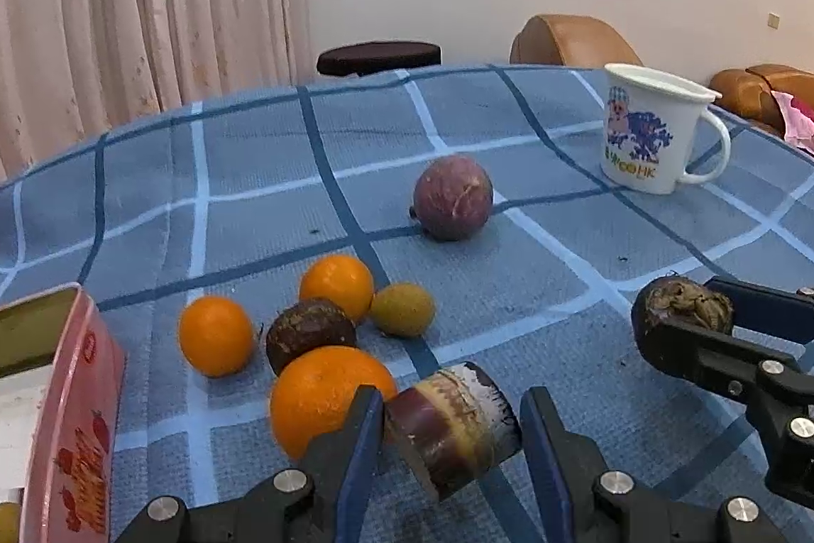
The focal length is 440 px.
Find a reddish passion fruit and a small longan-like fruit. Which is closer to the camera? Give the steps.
Reddish passion fruit: at (453, 197), depth ≈ 24.2 cm
Small longan-like fruit: at (402, 309), depth ≈ 19.5 cm
Comparison: 19.5 < 24.2
Answer: small longan-like fruit
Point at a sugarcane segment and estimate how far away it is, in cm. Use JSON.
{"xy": [453, 429], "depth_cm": 11.0}
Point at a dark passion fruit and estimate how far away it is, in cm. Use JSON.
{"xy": [311, 333], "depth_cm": 16.1}
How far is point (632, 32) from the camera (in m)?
2.078
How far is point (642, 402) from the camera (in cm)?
17.4
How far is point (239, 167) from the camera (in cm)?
33.1
